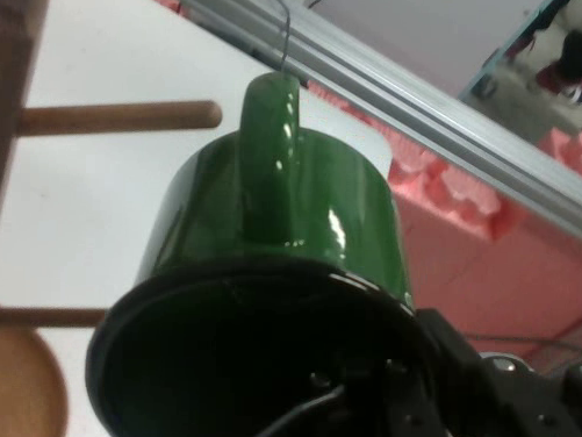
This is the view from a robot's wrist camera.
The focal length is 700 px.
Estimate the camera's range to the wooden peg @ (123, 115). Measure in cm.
20.4 cm
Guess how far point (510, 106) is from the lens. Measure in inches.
80.8 in
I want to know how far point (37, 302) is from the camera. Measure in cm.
48.4 cm
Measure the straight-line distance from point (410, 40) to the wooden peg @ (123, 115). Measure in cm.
96.9 cm
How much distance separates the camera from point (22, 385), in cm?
44.4 cm
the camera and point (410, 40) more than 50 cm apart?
yes
